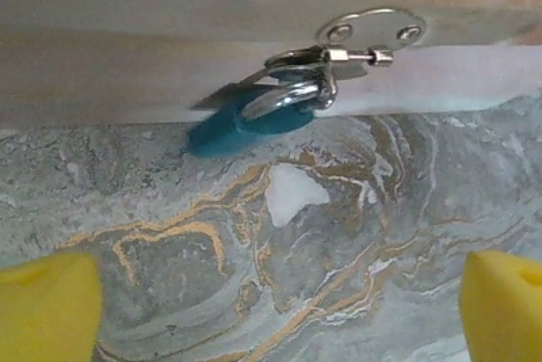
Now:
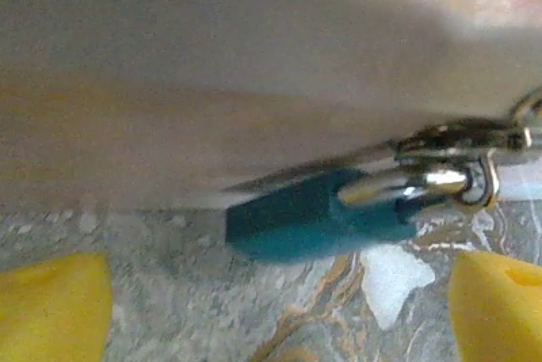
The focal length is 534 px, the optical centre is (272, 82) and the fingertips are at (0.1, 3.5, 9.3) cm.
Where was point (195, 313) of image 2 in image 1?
[130, 182]
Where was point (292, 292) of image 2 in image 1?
[207, 184]
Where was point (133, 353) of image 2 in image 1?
[80, 198]
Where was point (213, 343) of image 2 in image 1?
[139, 204]
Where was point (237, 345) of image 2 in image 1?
[156, 210]
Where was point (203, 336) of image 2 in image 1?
[133, 198]
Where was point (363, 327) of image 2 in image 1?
[259, 221]
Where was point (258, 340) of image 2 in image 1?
[173, 211]
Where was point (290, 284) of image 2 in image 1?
[207, 178]
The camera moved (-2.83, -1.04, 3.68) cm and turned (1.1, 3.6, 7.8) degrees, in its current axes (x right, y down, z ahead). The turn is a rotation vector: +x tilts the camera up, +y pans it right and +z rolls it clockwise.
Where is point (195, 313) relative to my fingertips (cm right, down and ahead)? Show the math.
Match in image 1: (130, 182)
Lens distortion: small
Corrected for the turn = (130, 182) rotated by (-1.1, -3.6, -7.8) degrees = (109, 216)
Parallax in y = 216 - 313 = -97 px
Pixels from centre = 216 - 82 = 134 px
Depth = (focal length * move down - pixels from centre * move ahead) / parallax = (534 * (-1.04) - 134 * 3.68) / (-97) = (-555.36 - 493.12) / (-97) = -1048.48 / (-97) = 10.8 cm
Right of the camera = (x - centre x) * depth / focal length = (195 - 272) * 10.8 / 534 = -1.6 cm
Down from the camera = (y - centre y) * depth / focal length = (313 - 82) * 10.8 / 534 = 4.7 cm
From the fingertips = (right, down, depth) - fingertips = (-1.6, 4.7, 10.8) - (0.1, 3.5, 9.3) = (-1.7, 1.2, 1.5) cm
Between the fingers? maybe
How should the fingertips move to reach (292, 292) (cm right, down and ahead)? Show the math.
Match in image 1: (207, 184)
Lens distortion: small
Corrected for the turn = (207, 184) rotated by (-1.1, -3.6, -7.8) degrees = (188, 206)
Parallax in x = 188 - 292 = -104 px
Pixels from centre = 188 - 272 = -84 px
Depth = (focal length * move right - pixels from centre * move ahead) / parallax = (534 * (-2.83) - (-84) * 3.68) / (-104) = (-1511.22 - (-309.12)) / (-104) = -1202.1 / (-104) = 11.6 cm
Right of the camera = (x - centre x) * depth / focal length = (292 - 272) * 11.6 / 534 = 0.4 cm
Down from the camera = (y - centre y) * depth / focal length = (292 - 82) * 11.6 / 534 = 4.6 cm
From the fingertips = (right, down, depth) - fingertips = (0.4, 4.6, 11.6) - (0.1, 3.5, 9.3) = (0.3, 1.1, 2.3) cm
Between the fingers? no
